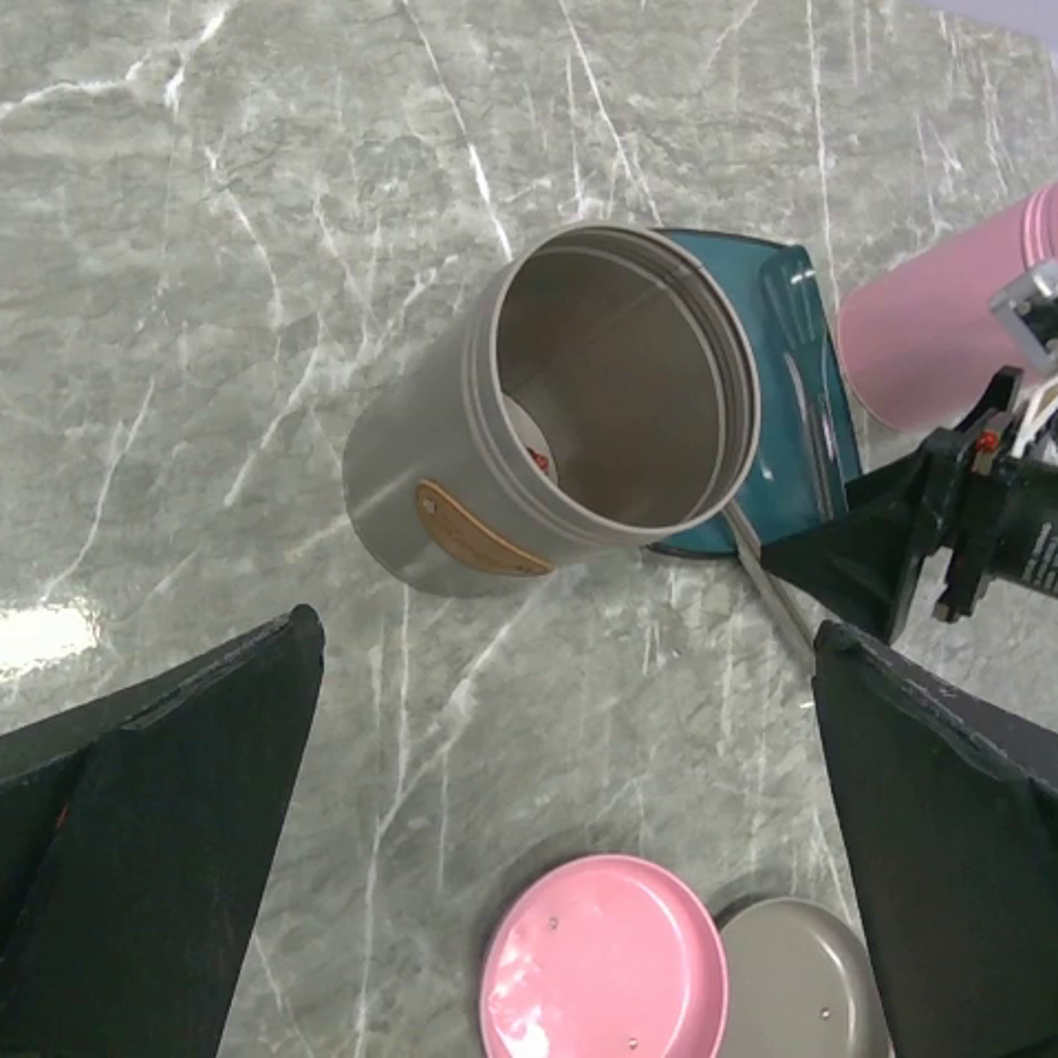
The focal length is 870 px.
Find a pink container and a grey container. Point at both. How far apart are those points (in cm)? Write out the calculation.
Pink container: pixel (922, 342), depth ≈ 51.6 cm
Grey container: pixel (605, 353), depth ≈ 35.6 cm
Difference in the image plane ≈ 19.6 cm
Depth difference = 51.6 - 35.6 = 16.0 cm
Total distance = sqrt(difference in the image plane^2 + depth difference^2) = sqrt(19.6^2 + 16.0^2) = 25.3 cm
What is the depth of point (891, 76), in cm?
65.9
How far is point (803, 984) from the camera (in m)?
0.44
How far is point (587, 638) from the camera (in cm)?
42.8
